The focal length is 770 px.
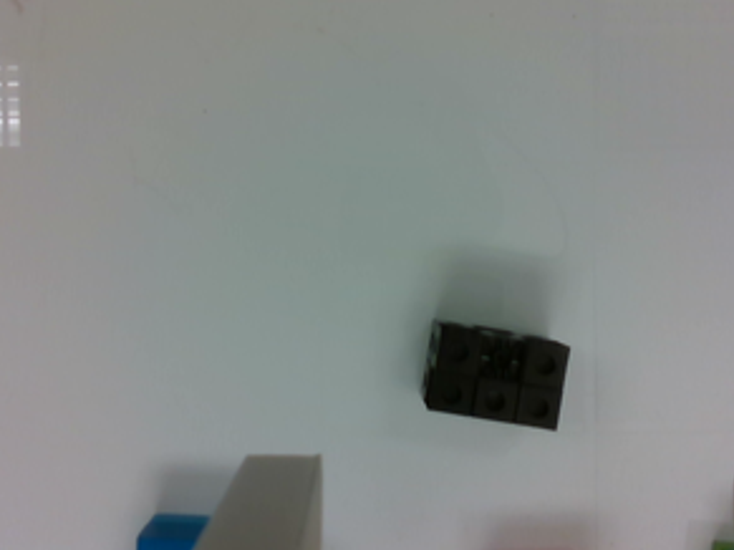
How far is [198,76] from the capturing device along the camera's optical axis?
381 mm

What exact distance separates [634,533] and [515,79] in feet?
0.747

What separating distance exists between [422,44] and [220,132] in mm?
108

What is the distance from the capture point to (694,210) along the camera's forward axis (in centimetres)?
38.2

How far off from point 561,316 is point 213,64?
21.1 cm

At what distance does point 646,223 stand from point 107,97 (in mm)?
271

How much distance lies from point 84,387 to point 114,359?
20mm

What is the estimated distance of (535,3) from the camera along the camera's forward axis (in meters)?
0.381

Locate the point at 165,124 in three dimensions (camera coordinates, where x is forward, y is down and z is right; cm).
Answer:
(38.1, -7.4, -9.9)

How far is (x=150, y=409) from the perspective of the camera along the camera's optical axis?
14.91 inches

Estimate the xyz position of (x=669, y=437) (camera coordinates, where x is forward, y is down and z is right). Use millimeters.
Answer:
(379, 79, 147)

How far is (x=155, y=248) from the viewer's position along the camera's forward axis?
1.247 feet

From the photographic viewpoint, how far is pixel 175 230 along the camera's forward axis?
38.0 cm

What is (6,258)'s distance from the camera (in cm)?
38.0

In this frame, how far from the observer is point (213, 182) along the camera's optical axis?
0.381m

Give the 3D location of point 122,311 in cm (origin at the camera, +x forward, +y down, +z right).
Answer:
(38.0, 1.8, -12.0)

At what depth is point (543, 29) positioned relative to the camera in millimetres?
382

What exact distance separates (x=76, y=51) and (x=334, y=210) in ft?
0.483
